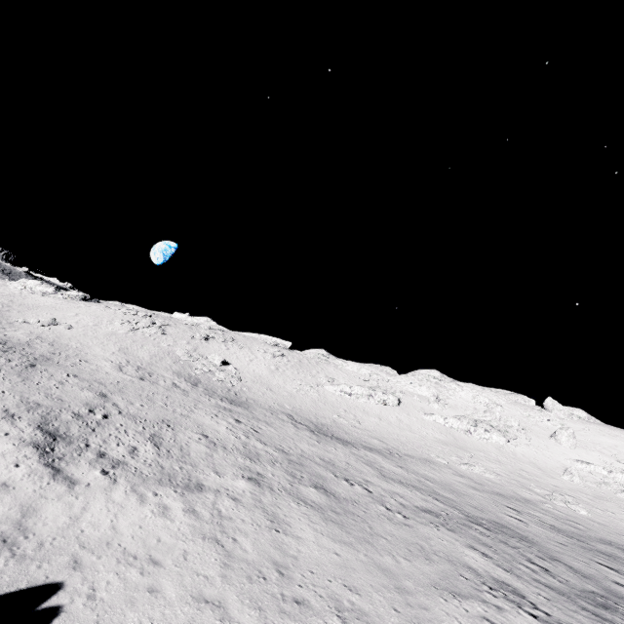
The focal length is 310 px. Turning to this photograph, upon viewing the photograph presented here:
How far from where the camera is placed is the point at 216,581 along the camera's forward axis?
955cm

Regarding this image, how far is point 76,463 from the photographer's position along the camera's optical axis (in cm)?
1403

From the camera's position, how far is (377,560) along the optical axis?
12.4 metres

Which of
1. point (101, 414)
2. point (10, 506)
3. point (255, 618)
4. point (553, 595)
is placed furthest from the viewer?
point (101, 414)

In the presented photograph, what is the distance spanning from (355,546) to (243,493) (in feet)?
18.5

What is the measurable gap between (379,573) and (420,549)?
11.1 ft

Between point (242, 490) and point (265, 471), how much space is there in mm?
3032

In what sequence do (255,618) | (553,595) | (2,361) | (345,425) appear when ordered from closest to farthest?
(255,618) → (553,595) → (2,361) → (345,425)

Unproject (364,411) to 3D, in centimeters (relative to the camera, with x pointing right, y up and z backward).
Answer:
(772, -1478, -4616)

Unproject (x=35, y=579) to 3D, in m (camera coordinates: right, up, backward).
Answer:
(-7.31, -7.08, -8.25)

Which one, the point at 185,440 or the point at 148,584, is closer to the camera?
the point at 148,584

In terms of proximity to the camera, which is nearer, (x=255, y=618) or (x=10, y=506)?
(x=255, y=618)

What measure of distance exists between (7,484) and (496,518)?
89.1ft

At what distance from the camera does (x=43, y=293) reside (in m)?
55.0

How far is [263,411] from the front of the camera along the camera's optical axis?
33.7m

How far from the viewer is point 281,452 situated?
71.9 ft

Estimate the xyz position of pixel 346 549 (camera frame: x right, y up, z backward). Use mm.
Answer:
(1403, -9625, -12648)

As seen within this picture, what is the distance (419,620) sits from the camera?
9539 mm

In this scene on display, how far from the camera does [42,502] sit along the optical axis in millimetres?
11203

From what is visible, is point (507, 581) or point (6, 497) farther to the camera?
point (507, 581)

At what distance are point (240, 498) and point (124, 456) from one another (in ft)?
20.9

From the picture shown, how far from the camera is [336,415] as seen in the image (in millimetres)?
41844

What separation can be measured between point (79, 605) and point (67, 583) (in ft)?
2.94
